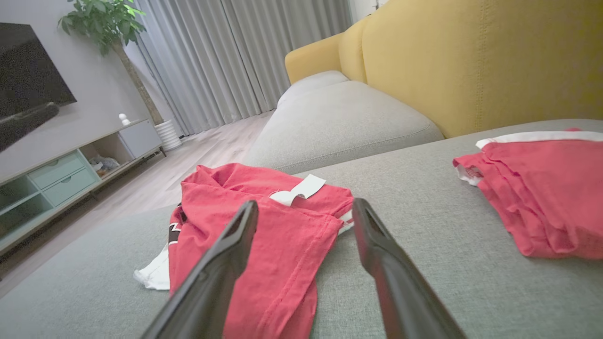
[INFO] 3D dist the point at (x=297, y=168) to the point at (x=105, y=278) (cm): 42.0
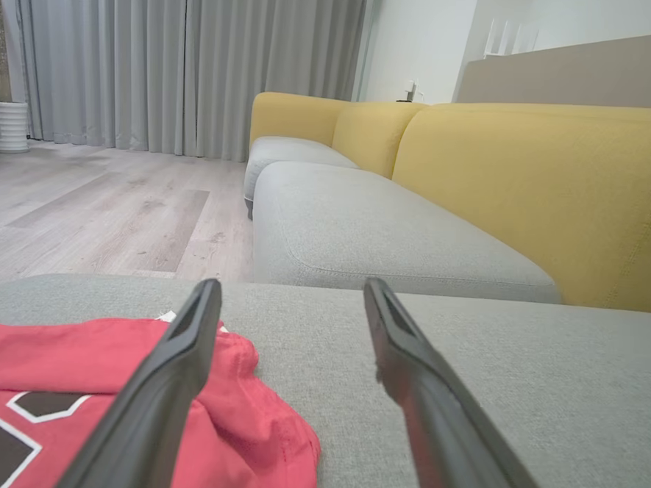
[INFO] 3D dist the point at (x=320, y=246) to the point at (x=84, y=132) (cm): 357.9
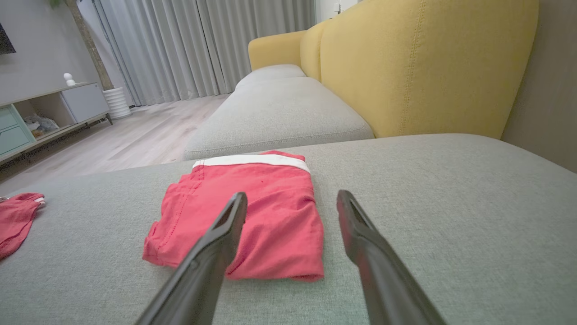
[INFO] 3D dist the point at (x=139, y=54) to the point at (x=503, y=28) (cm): 412.3
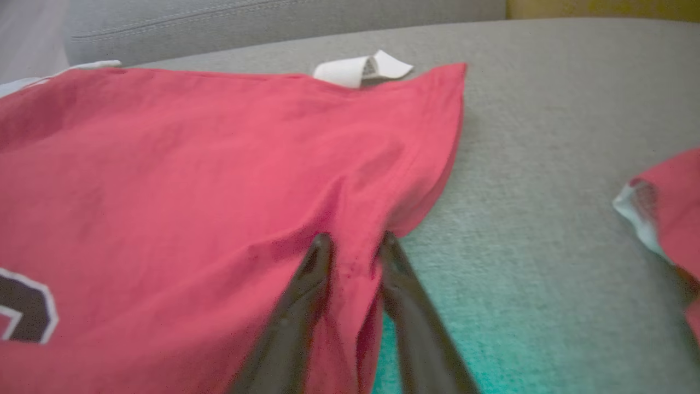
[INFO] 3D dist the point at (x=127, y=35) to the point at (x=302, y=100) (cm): 27.7
